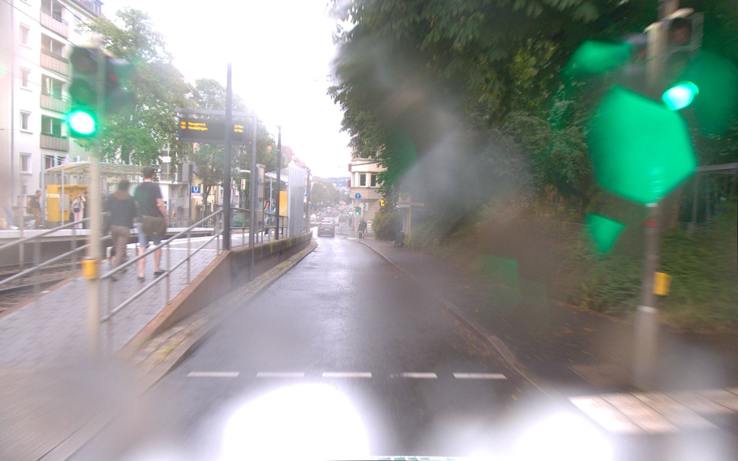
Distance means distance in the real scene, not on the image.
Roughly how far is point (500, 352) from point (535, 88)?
5.05 meters

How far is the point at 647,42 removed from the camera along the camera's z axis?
5697mm

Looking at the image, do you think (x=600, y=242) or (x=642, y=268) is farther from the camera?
(x=600, y=242)

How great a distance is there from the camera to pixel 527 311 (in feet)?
34.1

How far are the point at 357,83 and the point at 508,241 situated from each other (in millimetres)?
7707

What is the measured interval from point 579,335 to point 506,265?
27.7ft

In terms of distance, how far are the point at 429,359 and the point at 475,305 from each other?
4.05 m

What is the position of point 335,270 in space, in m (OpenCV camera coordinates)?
(-1.36, 1.41, 21.17)

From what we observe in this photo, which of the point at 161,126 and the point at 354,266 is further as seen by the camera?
the point at 161,126

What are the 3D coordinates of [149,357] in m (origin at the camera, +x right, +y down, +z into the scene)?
(-2.46, 1.36, 6.76)

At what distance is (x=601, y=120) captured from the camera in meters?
21.7

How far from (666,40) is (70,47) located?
5.35 meters

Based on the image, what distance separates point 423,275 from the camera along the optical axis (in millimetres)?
17902

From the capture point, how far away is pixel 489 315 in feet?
32.7

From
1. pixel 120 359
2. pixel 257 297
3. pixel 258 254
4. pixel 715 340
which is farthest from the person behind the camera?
pixel 258 254

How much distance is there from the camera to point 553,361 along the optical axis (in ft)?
22.9

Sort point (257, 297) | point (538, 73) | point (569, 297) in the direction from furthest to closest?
point (257, 297)
point (569, 297)
point (538, 73)

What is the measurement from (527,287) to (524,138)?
9369mm

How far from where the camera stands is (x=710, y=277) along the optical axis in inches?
369

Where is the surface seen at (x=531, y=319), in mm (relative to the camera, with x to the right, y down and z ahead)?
(2389, 1354, 9487)

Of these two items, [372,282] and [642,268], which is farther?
[372,282]

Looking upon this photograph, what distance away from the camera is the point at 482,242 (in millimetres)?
21837

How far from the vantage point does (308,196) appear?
42309 mm
